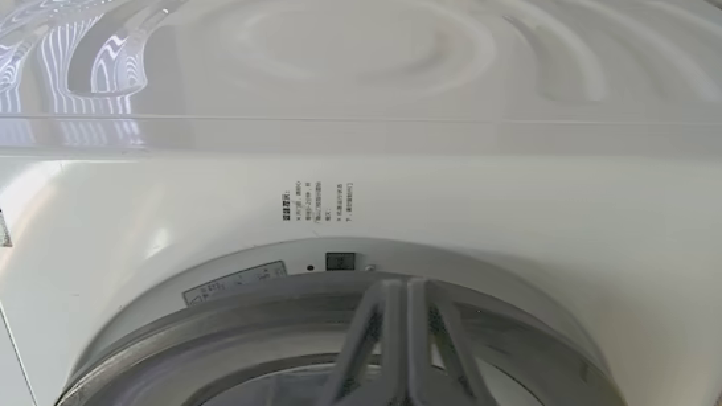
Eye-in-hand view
Q: dist the spot at pixel (142, 384) to the spot at pixel (250, 119) (cm)? Digits only.
A: 18.3
Q: dist the spot at pixel (528, 284) to the spot at pixel (202, 220) (cm)? Digits only.
A: 21.7
Q: dist the spot at pixel (33, 400) to the spot at pixel (456, 224) (cm)? Digits only.
A: 34.3
Q: What distance separates the spot at pixel (250, 119) from the camera (cm)? Digits only.
A: 42.4
Q: Depth of the spot at pixel (142, 384) from the viewer (cm)? Digits only.
A: 41.7
Q: Of the two, the spot at pixel (33, 400) and the spot at pixel (456, 224), which is closest to the camera?
A: spot at pixel (456, 224)
Q: Say whether the spot at pixel (566, 262) is located less than 30 centimeters from the camera that shot this.
A: no
